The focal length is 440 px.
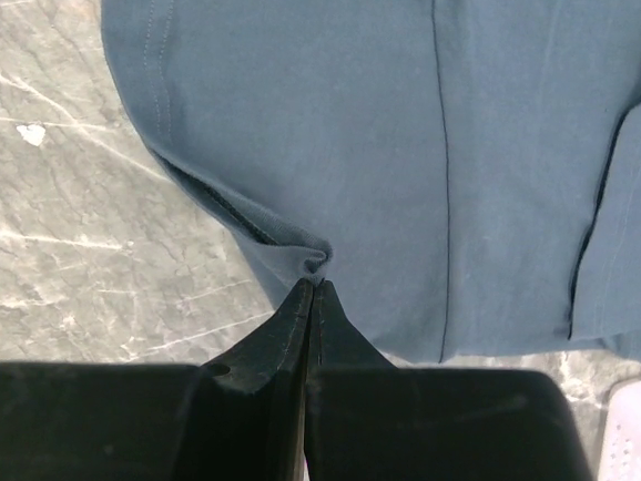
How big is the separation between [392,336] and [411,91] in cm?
13.5

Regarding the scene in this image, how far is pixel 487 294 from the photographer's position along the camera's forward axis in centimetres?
24.8

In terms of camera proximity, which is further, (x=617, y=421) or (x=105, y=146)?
(x=617, y=421)

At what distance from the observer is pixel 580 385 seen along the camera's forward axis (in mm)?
298

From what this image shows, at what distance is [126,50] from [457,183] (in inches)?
6.12

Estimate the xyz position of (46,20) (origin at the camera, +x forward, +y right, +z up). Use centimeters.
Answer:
(16.0, -10.0, 8.1)

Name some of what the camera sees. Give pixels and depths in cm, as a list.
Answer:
- t-shirt (410,140): 20.0 cm

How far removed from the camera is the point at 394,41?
18.1 cm

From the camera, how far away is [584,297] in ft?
0.852

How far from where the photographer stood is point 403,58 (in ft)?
0.604

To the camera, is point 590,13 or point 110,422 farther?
point 590,13

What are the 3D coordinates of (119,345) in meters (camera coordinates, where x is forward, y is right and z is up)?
(0.225, -0.103, -0.054)

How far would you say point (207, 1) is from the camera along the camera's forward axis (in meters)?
0.165

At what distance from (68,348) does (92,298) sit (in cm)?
3.3

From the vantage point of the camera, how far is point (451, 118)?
19.8cm

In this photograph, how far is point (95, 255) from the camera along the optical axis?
0.202 metres

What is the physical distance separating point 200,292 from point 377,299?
93 millimetres

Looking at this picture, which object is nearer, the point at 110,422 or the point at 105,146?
the point at 110,422
